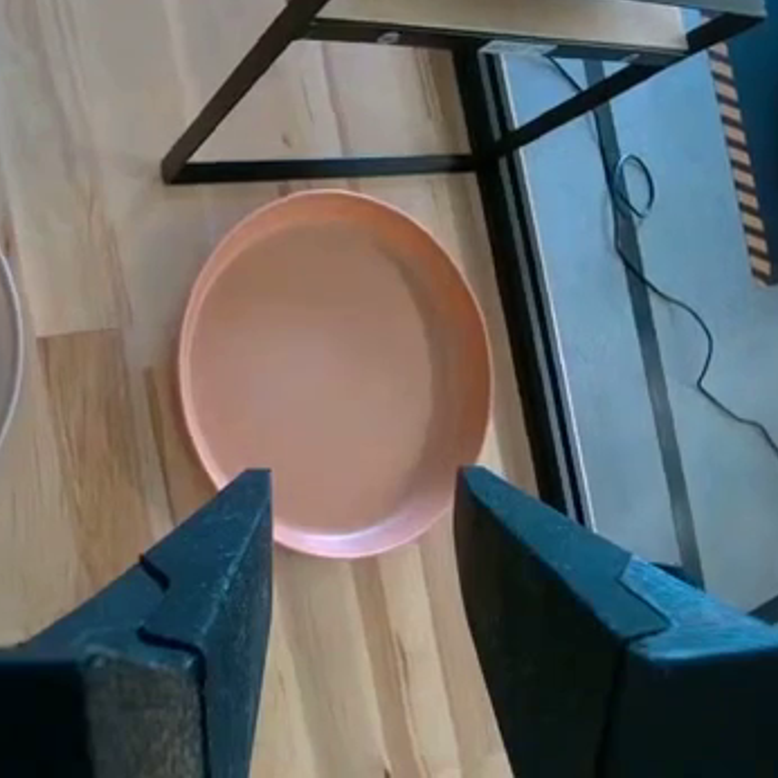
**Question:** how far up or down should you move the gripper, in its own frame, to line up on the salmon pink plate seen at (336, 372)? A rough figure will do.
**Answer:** down by 8 centimeters

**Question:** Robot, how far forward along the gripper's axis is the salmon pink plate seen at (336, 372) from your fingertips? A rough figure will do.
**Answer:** 27 centimeters

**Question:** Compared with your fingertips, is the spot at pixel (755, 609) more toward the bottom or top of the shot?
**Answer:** bottom

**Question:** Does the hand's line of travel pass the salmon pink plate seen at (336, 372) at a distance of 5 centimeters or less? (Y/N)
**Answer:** N

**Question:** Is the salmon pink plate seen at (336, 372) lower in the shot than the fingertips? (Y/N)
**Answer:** N

